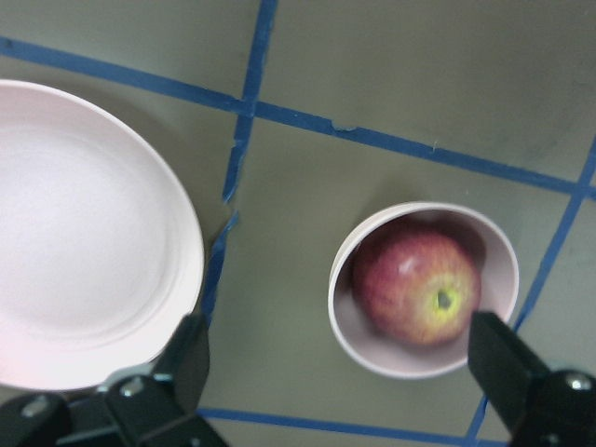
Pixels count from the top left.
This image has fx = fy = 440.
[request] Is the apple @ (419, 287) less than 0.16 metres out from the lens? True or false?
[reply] false
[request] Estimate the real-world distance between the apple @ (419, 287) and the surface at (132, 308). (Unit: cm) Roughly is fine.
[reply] My estimate is 19 centimetres.
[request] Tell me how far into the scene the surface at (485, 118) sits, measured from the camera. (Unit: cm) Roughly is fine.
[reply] Estimated at 29 centimetres.
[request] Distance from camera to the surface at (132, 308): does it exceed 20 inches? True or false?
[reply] false
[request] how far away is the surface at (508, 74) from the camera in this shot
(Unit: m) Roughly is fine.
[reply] Looks like 0.28 metres.
